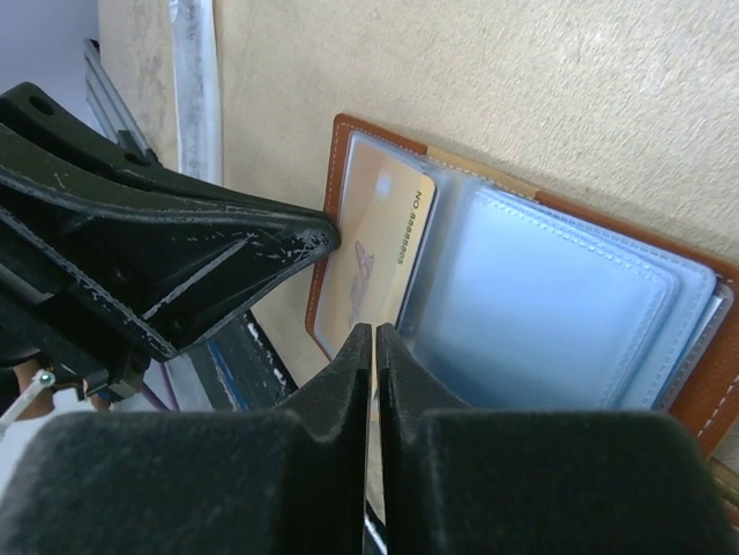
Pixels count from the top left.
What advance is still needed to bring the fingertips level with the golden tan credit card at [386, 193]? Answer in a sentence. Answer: In the gripper's forward direction, the gap from the tips to the golden tan credit card at [386, 193] measures 1.7 inches.
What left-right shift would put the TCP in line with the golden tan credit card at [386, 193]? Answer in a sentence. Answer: The lateral move that lines the hand up with the golden tan credit card at [386, 193] is 0.2 inches right.
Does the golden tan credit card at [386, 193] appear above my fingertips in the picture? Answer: Yes.
